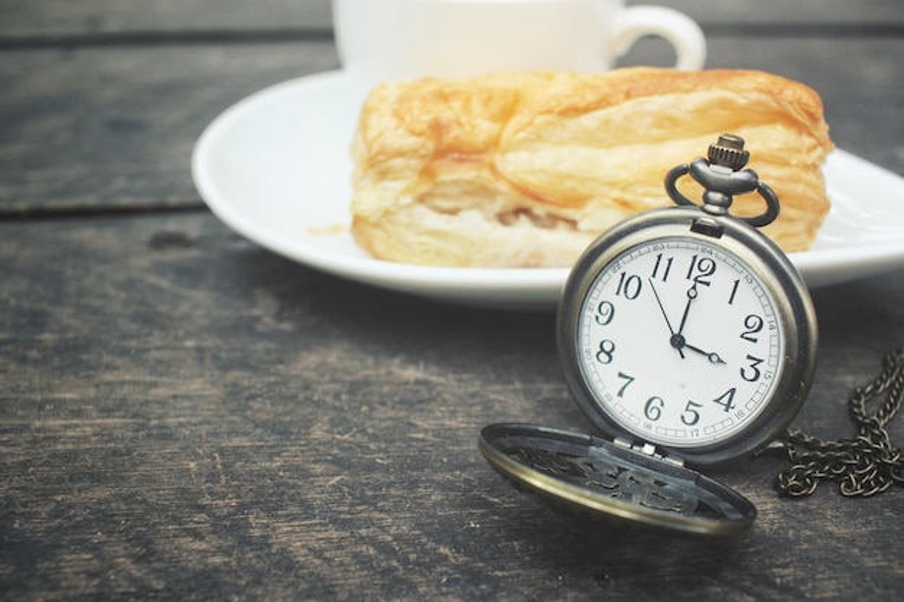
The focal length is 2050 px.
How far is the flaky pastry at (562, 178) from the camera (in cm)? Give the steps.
Opposite edges: (353, 175), (834, 147)
Actual span ≈ 9.9 cm
Apparent span = sqrt((834 - 353)^2 + (175 - 147)^2) = 482 px
Distance from the camera = focal length * actual span / apparent span = 2050 * 9.9 / 482 = 42.1 cm
